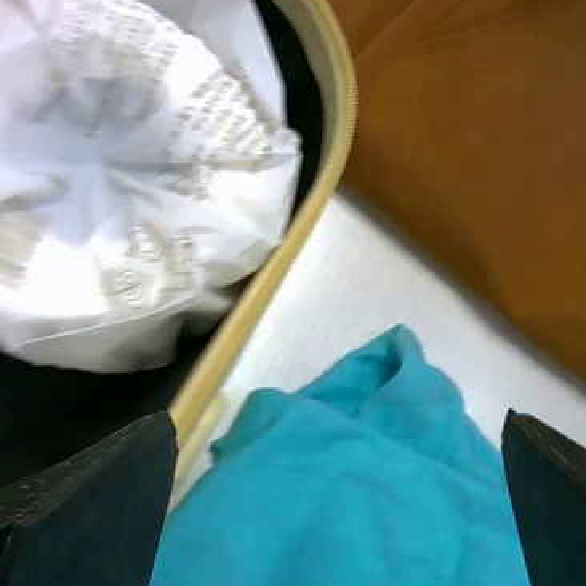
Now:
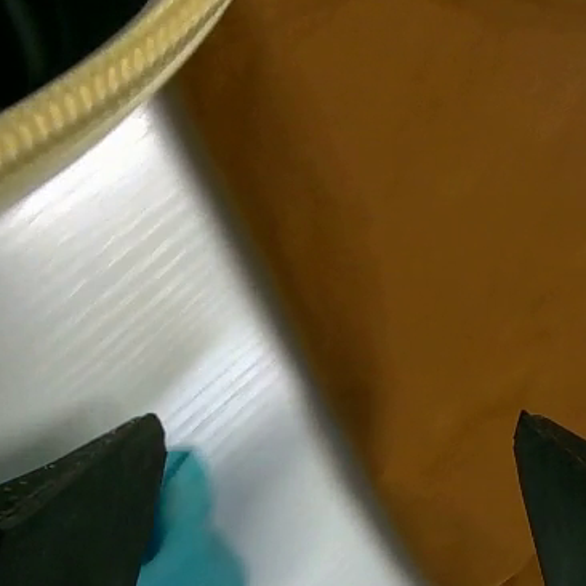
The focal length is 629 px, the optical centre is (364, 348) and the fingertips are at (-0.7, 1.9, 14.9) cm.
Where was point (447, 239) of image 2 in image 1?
[487, 168]
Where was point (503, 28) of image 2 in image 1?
[464, 47]
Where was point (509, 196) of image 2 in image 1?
[514, 129]
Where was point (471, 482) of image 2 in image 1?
[571, 296]
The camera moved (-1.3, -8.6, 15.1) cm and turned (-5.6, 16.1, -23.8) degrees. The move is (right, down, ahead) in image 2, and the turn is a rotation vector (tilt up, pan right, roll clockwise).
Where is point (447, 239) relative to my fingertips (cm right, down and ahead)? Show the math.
Match in image 1: (487, 168)
Lens distortion: small
Without the rotation = (487, 168) rotated by (5.6, -16.1, 23.8) degrees = (389, 137)
Disparity in y = 137 - 239 = -102 px
Pixels from centre = 137 - 348 = -211 px
Depth = (focal length * move down - pixels from centre * move ahead) / disparity = (629 * (-8.6) - (-211) * 15.1) / (-102) = (-5409.4 - (-3186.1)) / (-102) = -2223.3 / (-102) = 21.8 cm
Right of the camera = (x - centre x) * depth / focal length = (447 - 364) * 21.8 / 629 = 2.9 cm
Down from the camera = (y - centre y) * depth / focal length = (239 - 348) * 21.8 / 629 = -3.8 cm
Offset = (right, down, depth) - fingertips = (2.9, -3.8, 21.8) - (-0.7, 1.9, 14.9) = (3.6, -5.7, 6.9) cm
Is that point where the fingertips would close? no
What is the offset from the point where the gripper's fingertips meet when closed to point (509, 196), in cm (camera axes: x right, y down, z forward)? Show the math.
Match in image 1: (514, 129)
Lens distortion: small
Without the rotation = (514, 129) rotated by (5.6, -16.1, 23.8) degrees = (428, 114)
Disparity in y = 114 - 196 = -82 px
Pixels from centre = 114 - 348 = -234 px
Depth = (focal length * move down - pixels from centre * move ahead) / disparity = (629 * (-8.6) - (-234) * 15.1) / (-82) = (-5409.4 - (-3533.4)) / (-82) = -1876 / (-82) = 22.9 cm
Right of the camera = (x - centre x) * depth / focal length = (509 - 364) * 22.9 / 629 = 5.3 cm
Down from the camera = (y - centre y) * depth / focal length = (196 - 348) * 22.9 / 629 = -5.5 cm
Offset = (right, down, depth) - fingertips = (5.3, -5.5, 22.9) - (-0.7, 1.9, 14.9) = (6.0, -7.4, 8.0) cm
Is that point where the fingertips would close? no
